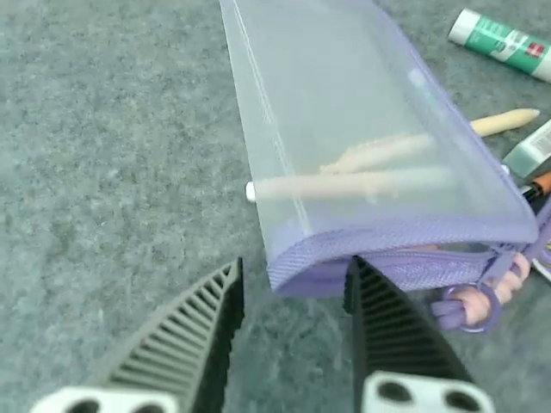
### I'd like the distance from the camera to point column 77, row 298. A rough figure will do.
Around 18 cm

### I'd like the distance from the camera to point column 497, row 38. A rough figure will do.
Around 26 cm

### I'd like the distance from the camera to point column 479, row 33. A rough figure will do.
Around 26 cm

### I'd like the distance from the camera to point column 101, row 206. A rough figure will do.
Around 20 cm

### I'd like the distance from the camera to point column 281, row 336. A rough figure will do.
Around 17 cm

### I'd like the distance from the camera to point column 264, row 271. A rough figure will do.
Around 19 cm

